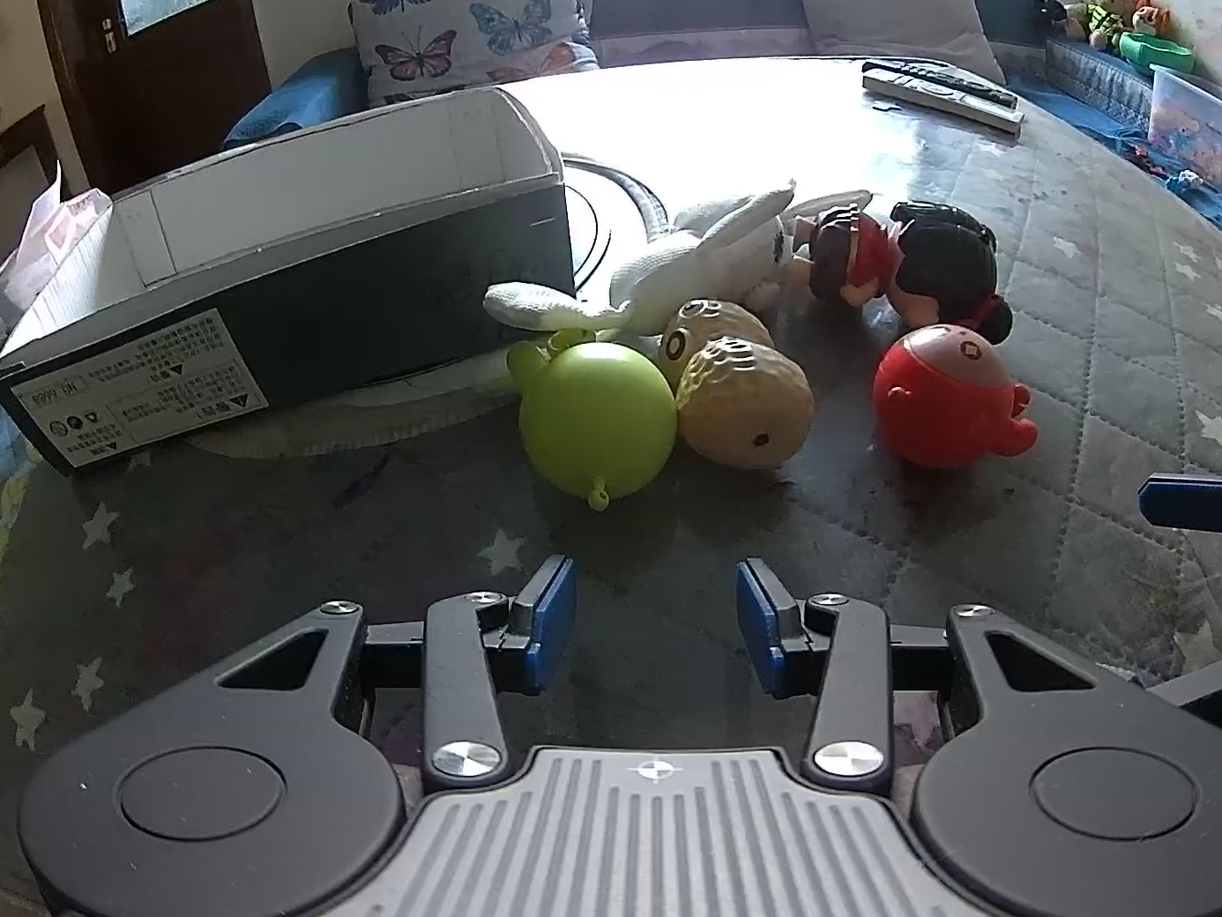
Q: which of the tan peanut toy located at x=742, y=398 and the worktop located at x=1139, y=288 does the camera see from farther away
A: Farther: the worktop
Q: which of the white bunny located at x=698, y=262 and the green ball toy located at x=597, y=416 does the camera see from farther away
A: Farther: the white bunny
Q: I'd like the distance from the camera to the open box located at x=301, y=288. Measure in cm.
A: About 21.9 cm from the camera.
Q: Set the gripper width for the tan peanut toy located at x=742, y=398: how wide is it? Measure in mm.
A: 45 mm wide.
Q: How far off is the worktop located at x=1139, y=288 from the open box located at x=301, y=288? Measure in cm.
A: Roughly 43.2 cm in a straight line.
